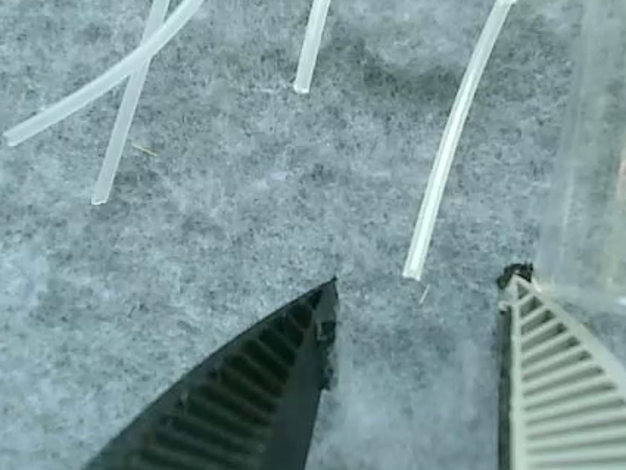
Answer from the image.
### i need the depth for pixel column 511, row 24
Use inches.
5.1in

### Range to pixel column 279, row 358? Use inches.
4.4in

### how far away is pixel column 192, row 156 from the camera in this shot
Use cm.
14.4cm

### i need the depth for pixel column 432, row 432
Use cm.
13.3cm

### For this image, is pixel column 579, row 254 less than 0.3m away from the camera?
yes

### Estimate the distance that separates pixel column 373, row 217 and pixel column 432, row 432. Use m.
0.044m

